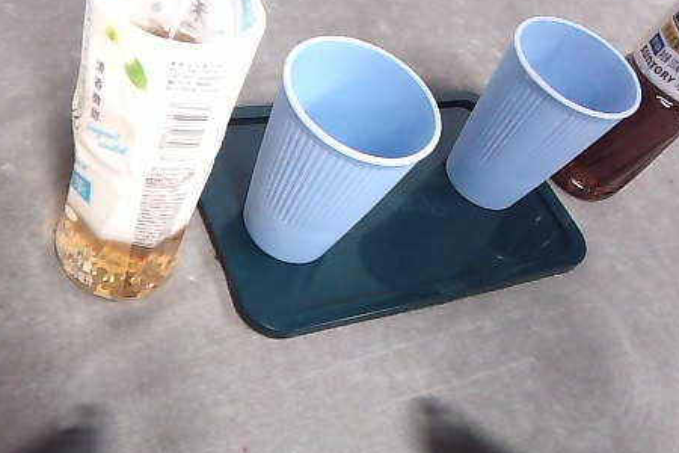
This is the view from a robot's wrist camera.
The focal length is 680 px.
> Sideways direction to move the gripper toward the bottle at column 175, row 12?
left
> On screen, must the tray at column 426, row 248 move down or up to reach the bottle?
up
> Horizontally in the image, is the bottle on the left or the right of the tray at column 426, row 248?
left
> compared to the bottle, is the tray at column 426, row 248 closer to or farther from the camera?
farther
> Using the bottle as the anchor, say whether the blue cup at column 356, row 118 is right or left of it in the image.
right
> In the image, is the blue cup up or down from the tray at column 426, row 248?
up
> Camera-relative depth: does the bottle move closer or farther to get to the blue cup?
farther
